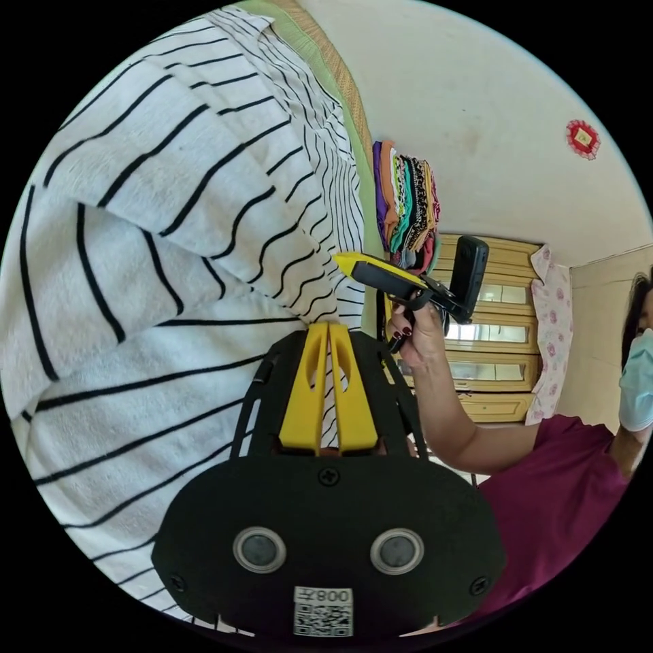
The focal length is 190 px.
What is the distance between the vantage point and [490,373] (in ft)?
5.417

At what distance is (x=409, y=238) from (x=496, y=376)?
191.6 centimetres

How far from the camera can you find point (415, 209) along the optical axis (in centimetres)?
69.5

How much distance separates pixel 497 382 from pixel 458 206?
73.45 inches

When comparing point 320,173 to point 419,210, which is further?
point 419,210

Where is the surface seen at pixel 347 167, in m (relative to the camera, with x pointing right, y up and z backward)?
(0.036, 0.322, -0.291)

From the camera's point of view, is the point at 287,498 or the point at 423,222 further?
the point at 423,222

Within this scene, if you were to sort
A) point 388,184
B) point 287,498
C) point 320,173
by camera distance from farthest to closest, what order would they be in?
point 388,184 > point 320,173 > point 287,498

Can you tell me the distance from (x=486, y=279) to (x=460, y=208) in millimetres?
837

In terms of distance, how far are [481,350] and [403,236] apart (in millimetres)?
1694

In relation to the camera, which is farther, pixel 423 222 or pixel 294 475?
pixel 423 222

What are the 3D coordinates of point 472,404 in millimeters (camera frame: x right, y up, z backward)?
(1623, -811, -1725)

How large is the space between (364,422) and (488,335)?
7.613 feet

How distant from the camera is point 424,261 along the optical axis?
1.352 m

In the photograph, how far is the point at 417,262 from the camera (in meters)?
1.380

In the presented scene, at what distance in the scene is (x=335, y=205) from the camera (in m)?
0.247

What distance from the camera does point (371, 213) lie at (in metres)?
0.612

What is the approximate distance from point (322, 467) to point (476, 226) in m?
2.312

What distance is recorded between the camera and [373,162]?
0.688 m

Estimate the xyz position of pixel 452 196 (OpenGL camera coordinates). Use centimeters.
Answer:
(95.9, 105.5, -107.9)

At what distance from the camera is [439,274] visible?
5.715 feet

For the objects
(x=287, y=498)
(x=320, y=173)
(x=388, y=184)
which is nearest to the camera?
(x=287, y=498)

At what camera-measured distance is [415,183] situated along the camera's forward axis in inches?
26.62
